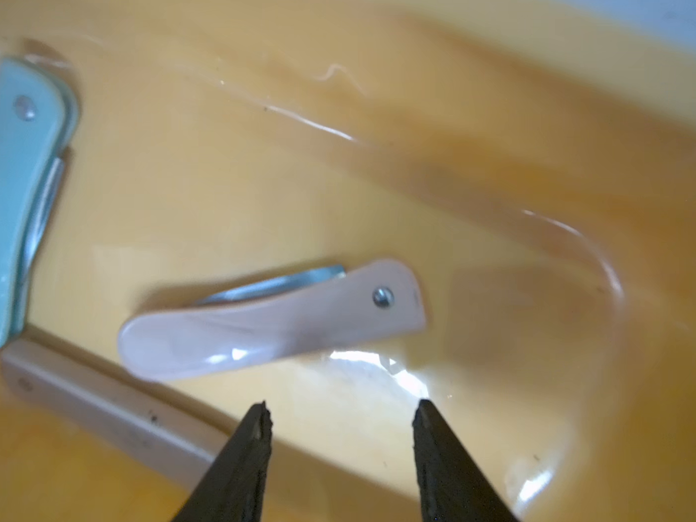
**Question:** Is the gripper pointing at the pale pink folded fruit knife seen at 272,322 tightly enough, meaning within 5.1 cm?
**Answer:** Yes.

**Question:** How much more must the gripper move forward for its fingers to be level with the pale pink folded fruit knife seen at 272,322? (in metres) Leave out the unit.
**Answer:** 0.023

